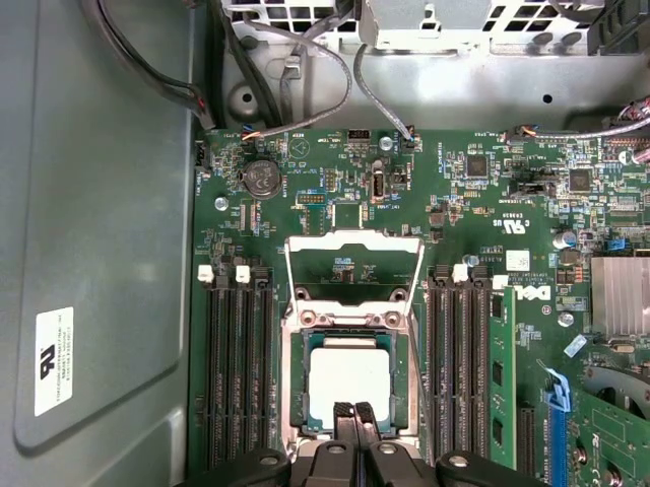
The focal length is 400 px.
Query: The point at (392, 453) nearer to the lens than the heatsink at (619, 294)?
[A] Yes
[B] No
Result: A
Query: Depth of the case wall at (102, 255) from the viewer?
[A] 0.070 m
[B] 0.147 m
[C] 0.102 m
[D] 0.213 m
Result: B
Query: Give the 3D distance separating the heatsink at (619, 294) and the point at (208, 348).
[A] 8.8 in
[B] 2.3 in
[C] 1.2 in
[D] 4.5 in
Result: A
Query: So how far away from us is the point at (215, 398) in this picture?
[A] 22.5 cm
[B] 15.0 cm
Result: A
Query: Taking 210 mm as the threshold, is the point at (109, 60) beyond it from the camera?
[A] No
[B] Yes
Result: A
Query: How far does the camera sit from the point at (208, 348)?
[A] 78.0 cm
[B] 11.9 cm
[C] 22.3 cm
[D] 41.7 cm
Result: C
